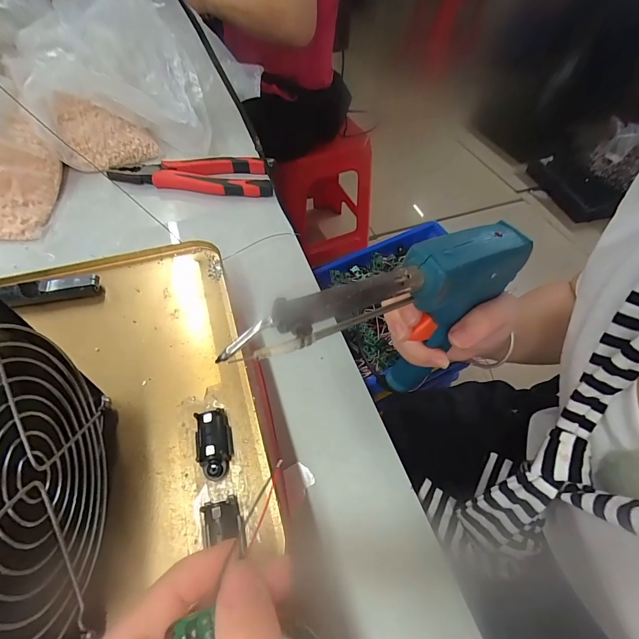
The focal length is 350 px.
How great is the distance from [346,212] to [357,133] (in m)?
0.51

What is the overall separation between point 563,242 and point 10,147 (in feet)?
6.58

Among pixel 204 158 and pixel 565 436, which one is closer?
pixel 565 436

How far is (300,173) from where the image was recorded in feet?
3.56

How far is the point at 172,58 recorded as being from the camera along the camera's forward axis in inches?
17.28

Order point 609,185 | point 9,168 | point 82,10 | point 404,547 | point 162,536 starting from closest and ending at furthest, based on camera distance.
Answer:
point 162,536 → point 404,547 → point 9,168 → point 82,10 → point 609,185

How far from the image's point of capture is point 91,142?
0.43 metres

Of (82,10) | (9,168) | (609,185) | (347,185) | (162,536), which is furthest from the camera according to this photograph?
(609,185)

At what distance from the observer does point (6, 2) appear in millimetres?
420

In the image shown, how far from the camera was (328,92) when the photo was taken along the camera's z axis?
3.005ft

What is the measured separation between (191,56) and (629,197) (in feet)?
1.67

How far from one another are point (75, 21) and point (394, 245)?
1.833 ft

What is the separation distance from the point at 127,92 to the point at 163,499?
43.4 cm

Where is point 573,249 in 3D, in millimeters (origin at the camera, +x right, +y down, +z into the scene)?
(1186, -326, 1628)

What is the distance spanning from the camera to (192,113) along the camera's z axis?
1.321 ft

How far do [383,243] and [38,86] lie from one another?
541 millimetres

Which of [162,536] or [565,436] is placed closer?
[162,536]

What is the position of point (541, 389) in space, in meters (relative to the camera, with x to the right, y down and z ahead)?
(0.266, 0.085, 0.419)

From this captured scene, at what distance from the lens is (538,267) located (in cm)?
167.7

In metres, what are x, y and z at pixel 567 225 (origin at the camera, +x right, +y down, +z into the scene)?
(1.204, -0.458, 1.692)

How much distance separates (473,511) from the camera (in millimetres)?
275

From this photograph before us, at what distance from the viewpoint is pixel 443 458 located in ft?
1.32

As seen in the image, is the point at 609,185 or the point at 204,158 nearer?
the point at 204,158
